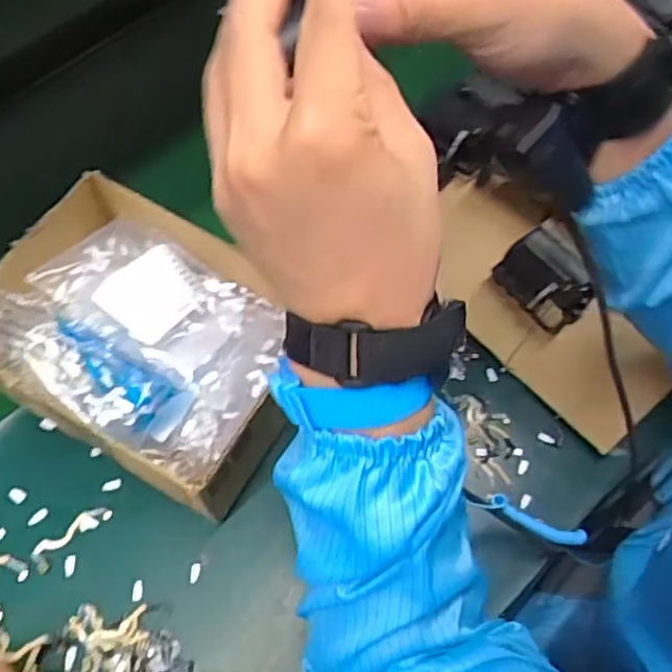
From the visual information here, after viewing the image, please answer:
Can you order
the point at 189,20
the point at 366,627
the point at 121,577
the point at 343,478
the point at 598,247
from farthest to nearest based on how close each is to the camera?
the point at 189,20, the point at 121,577, the point at 598,247, the point at 366,627, the point at 343,478

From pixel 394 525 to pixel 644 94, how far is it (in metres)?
0.23

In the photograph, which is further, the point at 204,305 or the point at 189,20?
the point at 189,20

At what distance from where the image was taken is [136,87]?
2.336 feet

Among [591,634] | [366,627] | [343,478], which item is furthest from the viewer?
[591,634]

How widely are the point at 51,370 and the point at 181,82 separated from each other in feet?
1.52

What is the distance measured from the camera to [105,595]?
440 mm

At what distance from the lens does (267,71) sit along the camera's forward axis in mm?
234

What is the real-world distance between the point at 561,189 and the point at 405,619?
229mm

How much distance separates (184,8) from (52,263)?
43.3 centimetres

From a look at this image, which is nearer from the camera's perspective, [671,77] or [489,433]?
[671,77]

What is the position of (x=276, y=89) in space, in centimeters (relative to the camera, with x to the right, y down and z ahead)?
(-2.1, -8.7, 23.7)

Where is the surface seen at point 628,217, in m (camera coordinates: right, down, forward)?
(0.159, -0.064, 0.364)

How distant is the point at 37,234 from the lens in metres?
0.44

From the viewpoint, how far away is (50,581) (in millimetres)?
443

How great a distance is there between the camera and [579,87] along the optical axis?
0.33 metres

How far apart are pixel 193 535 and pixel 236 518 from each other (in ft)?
0.10

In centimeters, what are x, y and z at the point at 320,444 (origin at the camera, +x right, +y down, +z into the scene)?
(-0.6, 4.6, 28.5)

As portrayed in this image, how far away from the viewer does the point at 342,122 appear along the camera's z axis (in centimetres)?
21.8

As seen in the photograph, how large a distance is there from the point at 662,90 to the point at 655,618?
24.0cm

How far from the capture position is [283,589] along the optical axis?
44.3 centimetres

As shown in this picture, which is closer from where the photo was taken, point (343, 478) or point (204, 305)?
point (343, 478)

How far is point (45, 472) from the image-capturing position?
1.557 ft
